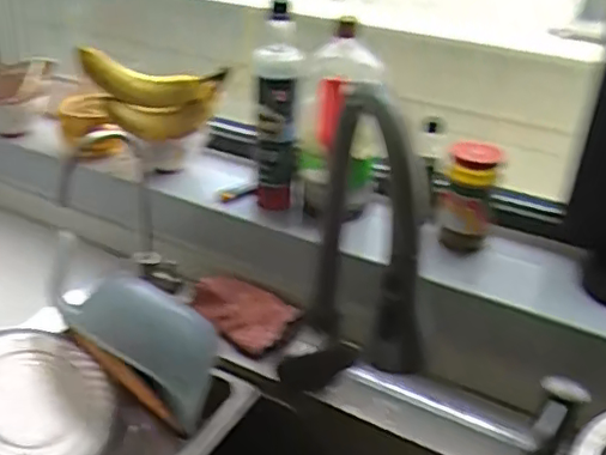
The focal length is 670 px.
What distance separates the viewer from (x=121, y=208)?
991mm

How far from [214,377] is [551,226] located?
0.455 m

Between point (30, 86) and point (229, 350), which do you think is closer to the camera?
point (229, 350)

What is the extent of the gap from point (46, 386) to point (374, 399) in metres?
0.367

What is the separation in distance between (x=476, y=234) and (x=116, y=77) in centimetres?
49.9

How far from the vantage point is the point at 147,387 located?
2.395ft

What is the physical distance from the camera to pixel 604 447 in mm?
617

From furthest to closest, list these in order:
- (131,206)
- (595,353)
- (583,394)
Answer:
1. (131,206)
2. (595,353)
3. (583,394)

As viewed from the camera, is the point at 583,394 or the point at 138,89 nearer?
the point at 583,394

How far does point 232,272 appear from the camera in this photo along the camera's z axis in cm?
91.2

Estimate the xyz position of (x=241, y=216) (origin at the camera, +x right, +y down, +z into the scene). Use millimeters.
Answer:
(-86, -16, 939)

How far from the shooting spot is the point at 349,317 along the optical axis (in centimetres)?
75.7

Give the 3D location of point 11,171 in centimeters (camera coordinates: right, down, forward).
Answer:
(-48.0, -9.2, 108.8)

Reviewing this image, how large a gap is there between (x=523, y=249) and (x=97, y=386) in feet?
1.781

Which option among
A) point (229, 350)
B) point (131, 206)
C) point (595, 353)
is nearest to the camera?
point (595, 353)

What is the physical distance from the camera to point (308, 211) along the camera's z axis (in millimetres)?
927

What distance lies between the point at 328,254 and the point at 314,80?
0.768 feet

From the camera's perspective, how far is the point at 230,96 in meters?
1.041

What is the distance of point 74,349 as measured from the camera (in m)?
0.746

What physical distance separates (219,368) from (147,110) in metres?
0.375

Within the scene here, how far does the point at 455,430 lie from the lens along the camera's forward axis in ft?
2.522

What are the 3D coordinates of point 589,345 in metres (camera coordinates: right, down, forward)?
(0.302, 0.124, 0.728)

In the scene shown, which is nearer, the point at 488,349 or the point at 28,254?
the point at 488,349
